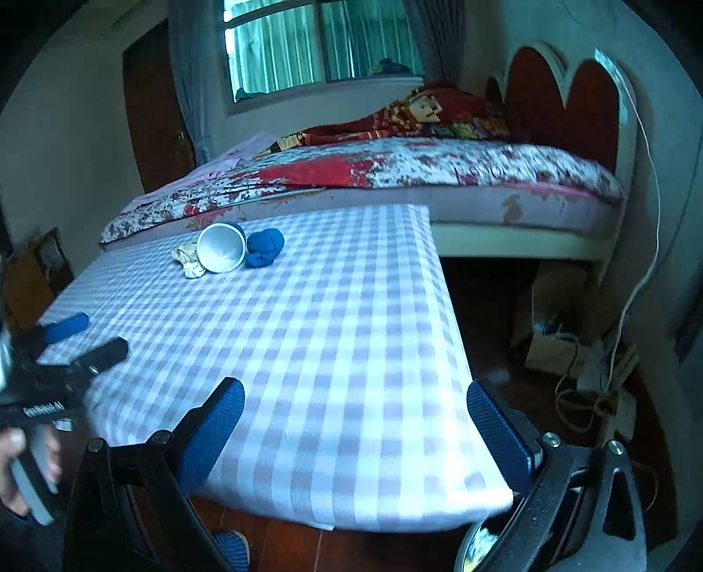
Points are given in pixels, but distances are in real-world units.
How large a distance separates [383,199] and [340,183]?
0.106 m

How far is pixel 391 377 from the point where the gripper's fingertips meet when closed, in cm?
8.9

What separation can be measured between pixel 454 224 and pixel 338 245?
0.357 m

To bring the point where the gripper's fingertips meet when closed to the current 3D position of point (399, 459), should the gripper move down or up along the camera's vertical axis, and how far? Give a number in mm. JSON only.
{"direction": "down", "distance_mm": 66}

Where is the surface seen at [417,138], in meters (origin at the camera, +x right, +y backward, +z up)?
(0.294, -1.062, 0.761)

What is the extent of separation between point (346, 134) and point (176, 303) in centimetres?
129.2

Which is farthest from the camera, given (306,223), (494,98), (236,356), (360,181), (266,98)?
(266,98)

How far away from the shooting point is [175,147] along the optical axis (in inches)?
68.02

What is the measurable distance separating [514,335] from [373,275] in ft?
2.036

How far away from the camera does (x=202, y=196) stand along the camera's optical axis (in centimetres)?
64.3

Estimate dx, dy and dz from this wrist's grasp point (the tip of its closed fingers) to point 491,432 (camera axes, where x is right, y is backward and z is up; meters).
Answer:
(0.049, 0.048, -0.011)

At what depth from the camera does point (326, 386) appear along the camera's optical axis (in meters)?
0.213

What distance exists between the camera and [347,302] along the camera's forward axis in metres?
0.295

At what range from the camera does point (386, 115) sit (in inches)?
52.26

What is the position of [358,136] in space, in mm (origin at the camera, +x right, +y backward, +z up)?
(25, -1190, 847)

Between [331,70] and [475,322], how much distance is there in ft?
6.613

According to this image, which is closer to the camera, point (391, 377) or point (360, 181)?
point (391, 377)

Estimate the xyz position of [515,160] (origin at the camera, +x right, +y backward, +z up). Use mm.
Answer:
(411, -526, 360)

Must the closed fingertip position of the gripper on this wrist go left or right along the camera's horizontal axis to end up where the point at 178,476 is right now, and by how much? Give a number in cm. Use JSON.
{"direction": "left", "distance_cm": 5.1}

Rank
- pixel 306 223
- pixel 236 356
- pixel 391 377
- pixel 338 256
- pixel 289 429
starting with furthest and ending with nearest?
pixel 306 223 → pixel 338 256 → pixel 236 356 → pixel 391 377 → pixel 289 429

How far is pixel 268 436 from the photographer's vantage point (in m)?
0.180

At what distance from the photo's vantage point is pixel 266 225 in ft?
1.784

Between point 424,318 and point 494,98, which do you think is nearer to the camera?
point 424,318

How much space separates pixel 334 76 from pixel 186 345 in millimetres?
2150

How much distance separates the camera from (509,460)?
0.066 m

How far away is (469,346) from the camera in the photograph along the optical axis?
76.5cm

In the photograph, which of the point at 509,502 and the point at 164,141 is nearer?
the point at 509,502
